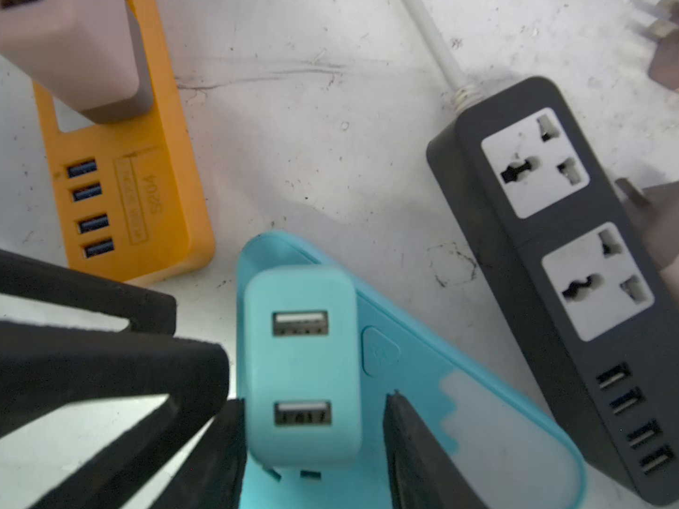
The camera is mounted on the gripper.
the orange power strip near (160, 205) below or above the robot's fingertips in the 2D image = above
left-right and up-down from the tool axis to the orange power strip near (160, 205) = 5.8 cm left / 4.0 cm up
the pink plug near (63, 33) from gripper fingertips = 12.1 cm
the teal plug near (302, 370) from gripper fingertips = 3.4 cm
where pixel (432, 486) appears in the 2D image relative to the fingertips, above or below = below
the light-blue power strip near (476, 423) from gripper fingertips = 5.7 cm
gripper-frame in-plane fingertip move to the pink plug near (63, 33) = 6.6 cm left / 9.4 cm up
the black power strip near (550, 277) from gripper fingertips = 10.4 cm
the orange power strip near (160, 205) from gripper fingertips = 9.0 cm
